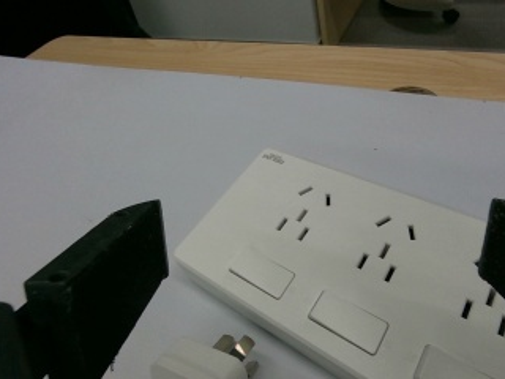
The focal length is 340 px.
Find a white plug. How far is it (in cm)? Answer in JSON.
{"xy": [190, 360], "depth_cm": 12.8}
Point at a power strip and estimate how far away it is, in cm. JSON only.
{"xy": [340, 259], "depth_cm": 15.5}
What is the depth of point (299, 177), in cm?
19.1
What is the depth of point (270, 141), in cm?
25.3
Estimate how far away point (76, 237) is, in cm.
22.6
